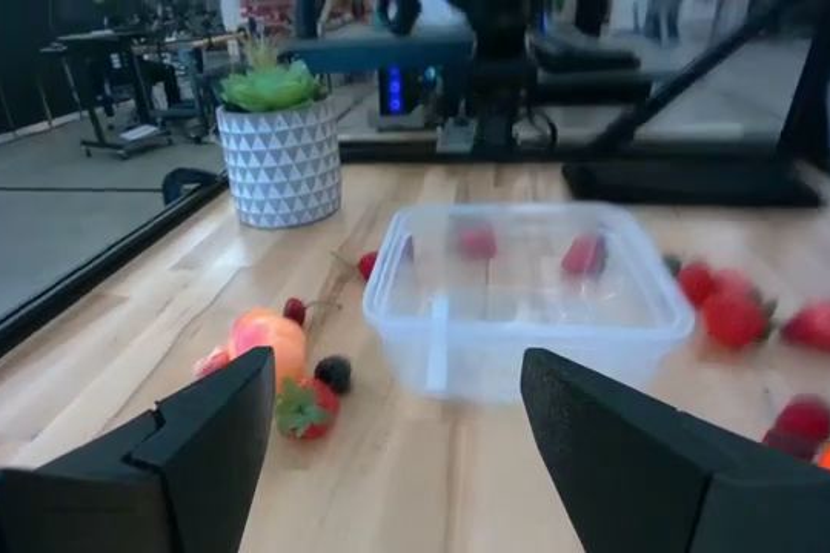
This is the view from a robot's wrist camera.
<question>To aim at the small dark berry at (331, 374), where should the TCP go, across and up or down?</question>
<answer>Translate 2.6 cm left and 11.1 cm down.</answer>
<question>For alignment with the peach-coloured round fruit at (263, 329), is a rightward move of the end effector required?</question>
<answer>No</answer>
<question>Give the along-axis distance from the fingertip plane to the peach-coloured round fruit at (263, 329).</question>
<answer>19.9 cm more.</answer>
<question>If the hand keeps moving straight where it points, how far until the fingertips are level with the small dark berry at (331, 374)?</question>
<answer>I'd say 18.7 cm.</answer>
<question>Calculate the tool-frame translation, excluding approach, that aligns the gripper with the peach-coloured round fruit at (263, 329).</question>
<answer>The gripper should go 7.0 cm left and 8.5 cm down.</answer>
